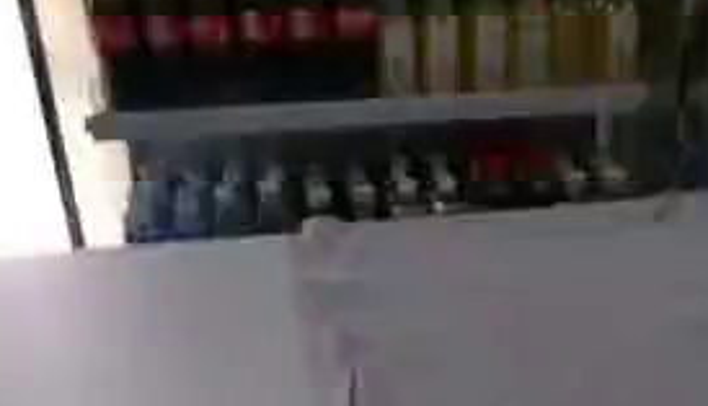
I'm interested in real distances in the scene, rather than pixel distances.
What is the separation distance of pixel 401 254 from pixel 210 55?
851 mm

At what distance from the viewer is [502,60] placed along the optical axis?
1.382m

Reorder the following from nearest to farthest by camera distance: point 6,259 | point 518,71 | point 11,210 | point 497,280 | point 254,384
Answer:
point 254,384
point 497,280
point 6,259
point 518,71
point 11,210

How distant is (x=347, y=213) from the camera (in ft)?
4.815

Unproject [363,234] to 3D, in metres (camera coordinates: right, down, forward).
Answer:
(0.008, 0.024, 0.639)

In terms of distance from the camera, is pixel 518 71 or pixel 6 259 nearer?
pixel 6 259

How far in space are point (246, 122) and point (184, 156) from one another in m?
0.275

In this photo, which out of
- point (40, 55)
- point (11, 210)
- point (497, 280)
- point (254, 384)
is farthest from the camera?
point (11, 210)

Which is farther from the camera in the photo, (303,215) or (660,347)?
(303,215)

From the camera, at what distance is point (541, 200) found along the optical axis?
143.0cm

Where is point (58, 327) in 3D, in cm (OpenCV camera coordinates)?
(-17.8, 7.7, 53.4)

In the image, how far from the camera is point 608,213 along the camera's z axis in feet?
2.115

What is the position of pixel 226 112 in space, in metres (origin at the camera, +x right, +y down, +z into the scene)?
(-0.191, -0.135, 1.359)

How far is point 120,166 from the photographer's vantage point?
1993 mm

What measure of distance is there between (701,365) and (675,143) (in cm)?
95.2

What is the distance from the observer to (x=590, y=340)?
46.5cm

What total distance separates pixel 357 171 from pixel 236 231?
0.819ft

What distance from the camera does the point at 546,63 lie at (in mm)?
1380

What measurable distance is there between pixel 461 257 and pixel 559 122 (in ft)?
3.536

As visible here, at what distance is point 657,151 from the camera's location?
1396 millimetres

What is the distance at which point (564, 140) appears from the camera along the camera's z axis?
1.608 meters

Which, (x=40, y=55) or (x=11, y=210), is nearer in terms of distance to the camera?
(x=40, y=55)

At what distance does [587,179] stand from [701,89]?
26.4cm
